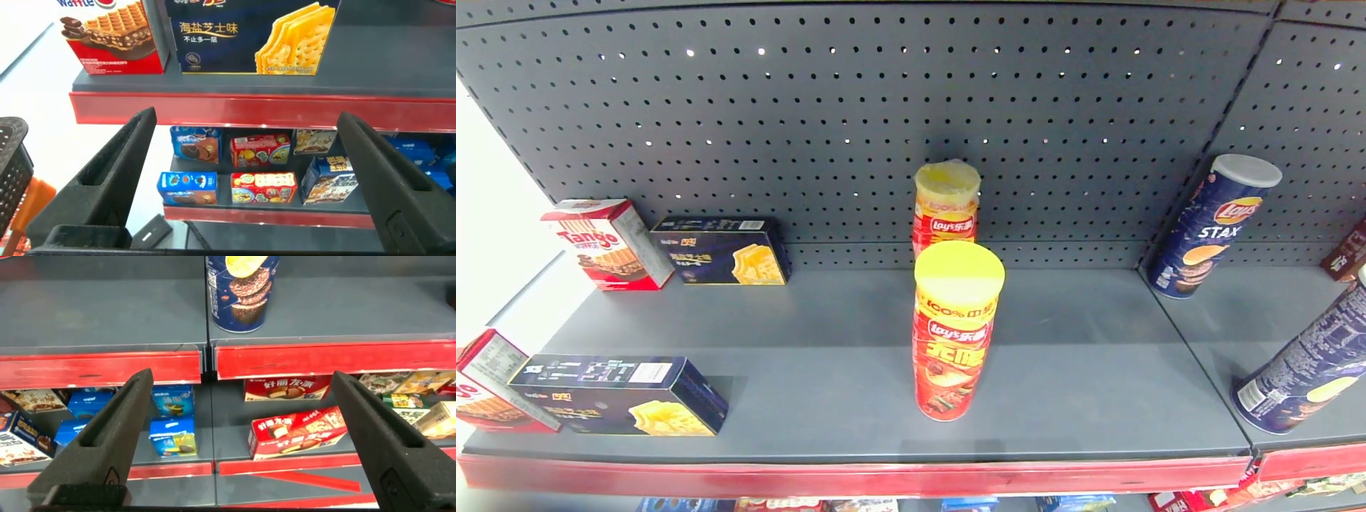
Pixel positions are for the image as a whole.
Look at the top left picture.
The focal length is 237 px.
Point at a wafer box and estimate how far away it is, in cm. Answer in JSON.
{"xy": [114, 36], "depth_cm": 24.3}
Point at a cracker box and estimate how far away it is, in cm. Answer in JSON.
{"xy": [248, 36], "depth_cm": 23.5}
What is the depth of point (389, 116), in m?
0.267
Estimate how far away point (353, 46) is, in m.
0.316
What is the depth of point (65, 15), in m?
0.226
